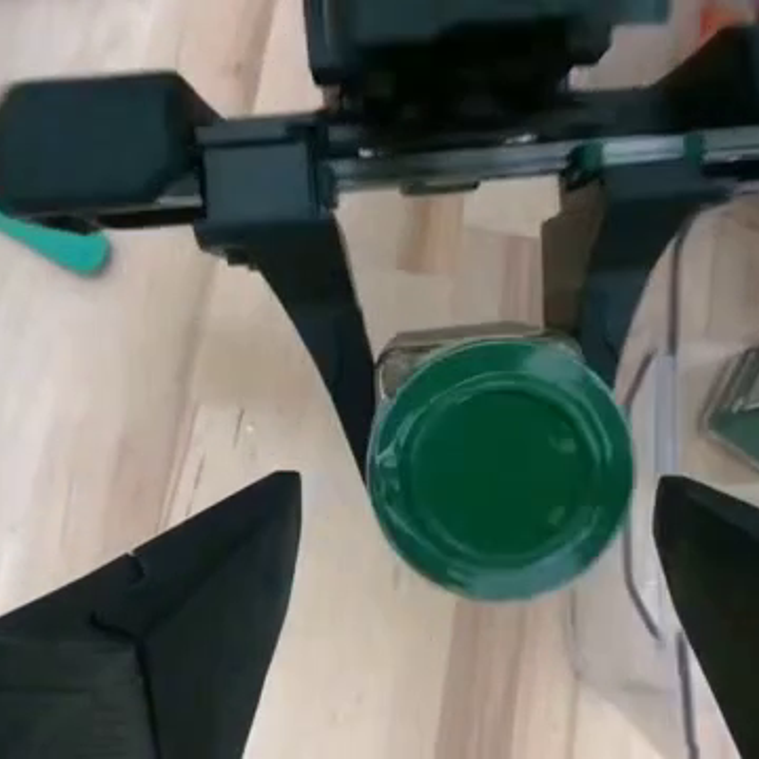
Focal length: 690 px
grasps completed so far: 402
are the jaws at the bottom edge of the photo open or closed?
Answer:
they're open
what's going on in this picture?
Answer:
a wrist camera looks down past black gripper jaws at a jar with a round green lid, with another robot gripper reaching around it over a light wooden surface.
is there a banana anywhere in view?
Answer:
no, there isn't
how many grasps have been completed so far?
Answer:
402 grasps have been completed so far.
whats the distance to the point at (498, 469) from the gripper fingers
(Unit: cm)
Answer:
1
